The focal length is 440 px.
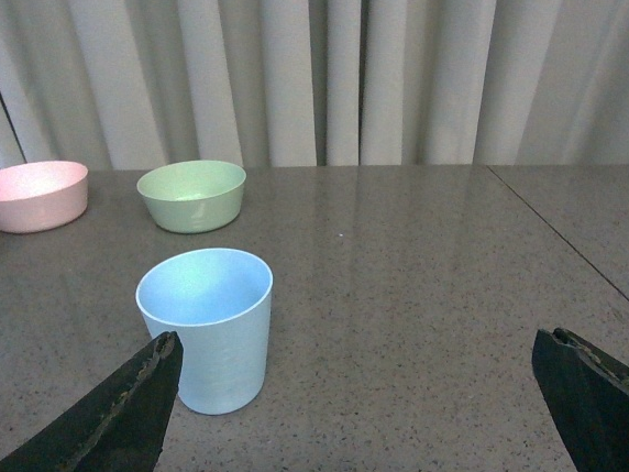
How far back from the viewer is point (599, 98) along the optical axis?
0.661 m

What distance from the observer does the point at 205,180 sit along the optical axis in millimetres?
544

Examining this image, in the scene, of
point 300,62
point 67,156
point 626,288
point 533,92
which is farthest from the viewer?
point 67,156

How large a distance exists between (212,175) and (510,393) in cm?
40.3

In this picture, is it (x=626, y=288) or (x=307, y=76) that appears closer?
(x=626, y=288)

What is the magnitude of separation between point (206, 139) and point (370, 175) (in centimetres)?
24.2

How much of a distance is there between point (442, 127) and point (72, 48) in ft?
1.725

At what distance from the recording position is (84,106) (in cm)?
63.1

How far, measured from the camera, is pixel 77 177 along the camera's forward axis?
0.523 meters

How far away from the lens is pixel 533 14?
560mm

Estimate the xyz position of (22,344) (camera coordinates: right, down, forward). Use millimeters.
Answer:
(-221, 82, 325)

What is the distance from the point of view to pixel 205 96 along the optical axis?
60.1cm

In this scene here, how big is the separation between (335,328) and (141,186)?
281mm

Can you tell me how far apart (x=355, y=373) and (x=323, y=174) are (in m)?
0.367

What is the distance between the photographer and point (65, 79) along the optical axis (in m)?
0.614

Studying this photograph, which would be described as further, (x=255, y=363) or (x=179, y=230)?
(x=179, y=230)

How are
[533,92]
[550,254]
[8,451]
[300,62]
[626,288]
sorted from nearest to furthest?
1. [8,451]
2. [626,288]
3. [550,254]
4. [300,62]
5. [533,92]

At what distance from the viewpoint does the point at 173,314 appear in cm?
27.6

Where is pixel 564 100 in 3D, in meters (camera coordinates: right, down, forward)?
(0.372, -0.201, 0.652)

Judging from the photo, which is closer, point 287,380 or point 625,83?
point 287,380

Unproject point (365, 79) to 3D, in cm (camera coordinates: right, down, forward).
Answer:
(7.0, -21.3, 60.0)

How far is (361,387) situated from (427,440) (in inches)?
2.08

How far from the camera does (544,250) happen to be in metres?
0.440
